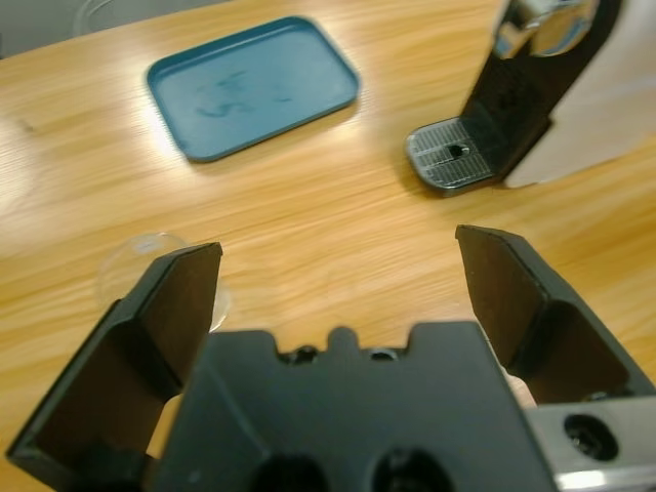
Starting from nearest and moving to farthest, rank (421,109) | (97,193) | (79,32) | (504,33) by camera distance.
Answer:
(504,33) → (97,193) → (421,109) → (79,32)

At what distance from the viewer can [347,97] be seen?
0.378 m

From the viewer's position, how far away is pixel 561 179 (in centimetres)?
35.2

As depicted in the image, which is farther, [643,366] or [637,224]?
[637,224]

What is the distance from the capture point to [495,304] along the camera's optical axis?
9.3 cm

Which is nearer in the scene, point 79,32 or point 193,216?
point 193,216

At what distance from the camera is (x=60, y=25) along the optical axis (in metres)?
1.465

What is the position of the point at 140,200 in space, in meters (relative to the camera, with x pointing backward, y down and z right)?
(-0.327, -0.070, -0.209)

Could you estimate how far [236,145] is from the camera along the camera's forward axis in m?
0.343

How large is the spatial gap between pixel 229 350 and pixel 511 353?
0.244 ft

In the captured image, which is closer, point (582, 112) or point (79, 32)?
point (582, 112)

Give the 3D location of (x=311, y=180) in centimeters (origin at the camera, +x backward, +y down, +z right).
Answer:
(-34.2, -9.5, -2.7)

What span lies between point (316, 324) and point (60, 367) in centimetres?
23.3

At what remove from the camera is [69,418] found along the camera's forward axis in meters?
0.056

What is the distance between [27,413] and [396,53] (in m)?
0.569

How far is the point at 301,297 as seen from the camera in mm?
298

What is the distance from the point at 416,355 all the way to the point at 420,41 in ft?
1.660

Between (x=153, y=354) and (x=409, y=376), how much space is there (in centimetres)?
6.5

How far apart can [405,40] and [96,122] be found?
0.414 meters

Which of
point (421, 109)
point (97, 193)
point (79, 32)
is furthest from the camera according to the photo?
point (79, 32)

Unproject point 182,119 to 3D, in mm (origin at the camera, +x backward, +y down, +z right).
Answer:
(-361, -174, -180)

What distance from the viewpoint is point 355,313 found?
0.964 ft

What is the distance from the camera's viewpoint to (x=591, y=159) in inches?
13.35
